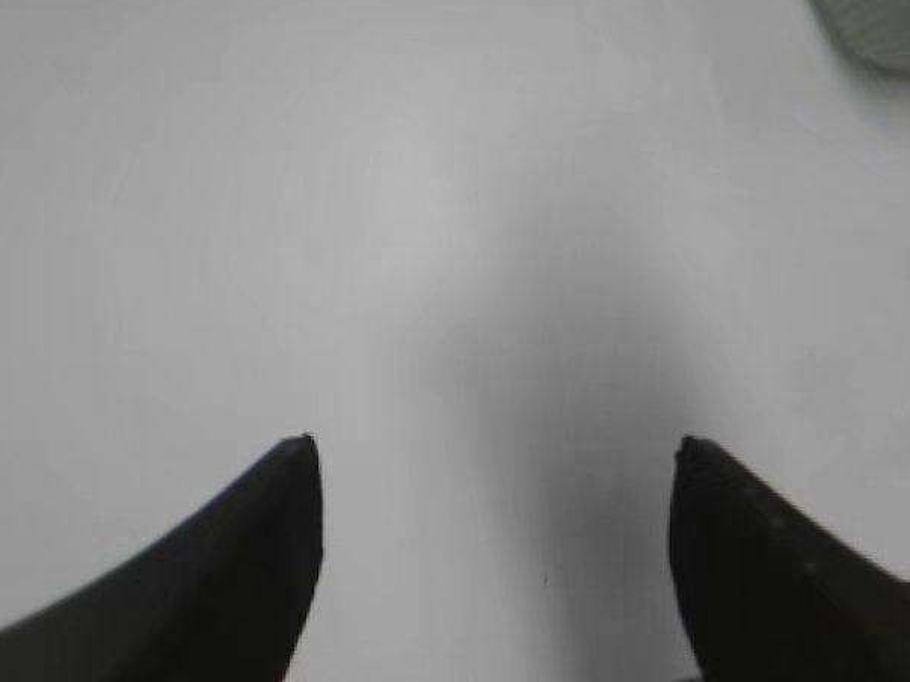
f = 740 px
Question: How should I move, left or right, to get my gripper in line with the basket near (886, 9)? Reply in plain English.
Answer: Measured against the claw, the basket near (886, 9) lies right.

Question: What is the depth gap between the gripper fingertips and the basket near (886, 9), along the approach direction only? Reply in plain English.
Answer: The forward offset of the basket near (886, 9) from the gripper's fingertips along the gripper's axis is 18.1 centimeters.

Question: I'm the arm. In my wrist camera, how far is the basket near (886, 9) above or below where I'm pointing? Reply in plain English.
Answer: The vertical component of the basket near (886, 9)'s offset from the gripper axis, in the wrist image, is 7.2 centimeters up.

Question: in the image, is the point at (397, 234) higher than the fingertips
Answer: Yes.

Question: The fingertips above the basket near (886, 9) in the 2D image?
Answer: No.

